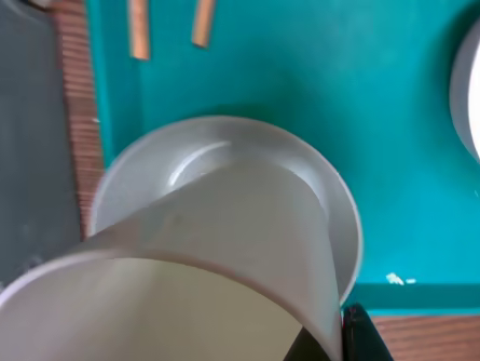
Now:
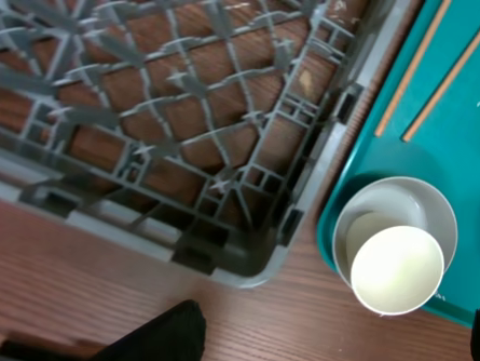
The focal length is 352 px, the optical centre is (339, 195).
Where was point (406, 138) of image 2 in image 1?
[200, 41]
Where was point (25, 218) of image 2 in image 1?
out of view
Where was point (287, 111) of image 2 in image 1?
out of view
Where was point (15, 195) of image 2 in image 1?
out of view
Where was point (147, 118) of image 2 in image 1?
out of view
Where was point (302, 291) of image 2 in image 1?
hidden
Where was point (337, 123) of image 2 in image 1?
out of view
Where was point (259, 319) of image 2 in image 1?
out of view
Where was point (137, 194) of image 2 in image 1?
out of view
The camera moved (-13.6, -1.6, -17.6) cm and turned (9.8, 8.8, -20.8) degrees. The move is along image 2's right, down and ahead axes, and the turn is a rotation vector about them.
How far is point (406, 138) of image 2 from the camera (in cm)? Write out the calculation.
Match in image 1: (200, 41)
Lens distortion: small
Corrected for the turn = (200, 41) rotated by (-9.8, -8.8, 20.8) degrees = (201, 53)
Parallax in x = 201 − 406 = -205 px
Pixels from centre = 201 − 339 = -138 px
Depth = (focal length × move right − pixels from centre × move ahead) ÷ parallax = (352 × (-13.6) − (-138) × (-17.6)) ÷ (-205) = (-4787.2 − 2428.8) ÷ (-205) = -7216 ÷ (-205) = 35.2 cm
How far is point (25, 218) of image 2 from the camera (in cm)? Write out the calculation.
Match in image 1: out of view, so can't triangulate
Depth by eye ≈ 30.3 cm
